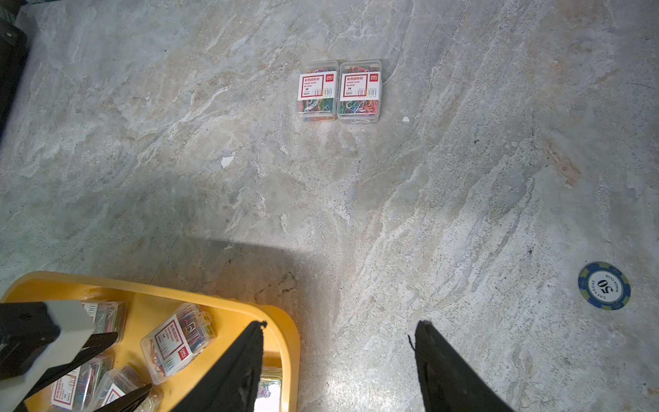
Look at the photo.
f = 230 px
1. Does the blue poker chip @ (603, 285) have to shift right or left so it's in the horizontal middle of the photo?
left
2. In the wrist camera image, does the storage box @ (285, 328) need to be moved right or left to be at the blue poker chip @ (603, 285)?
right
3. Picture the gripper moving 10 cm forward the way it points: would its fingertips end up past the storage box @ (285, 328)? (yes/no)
Yes
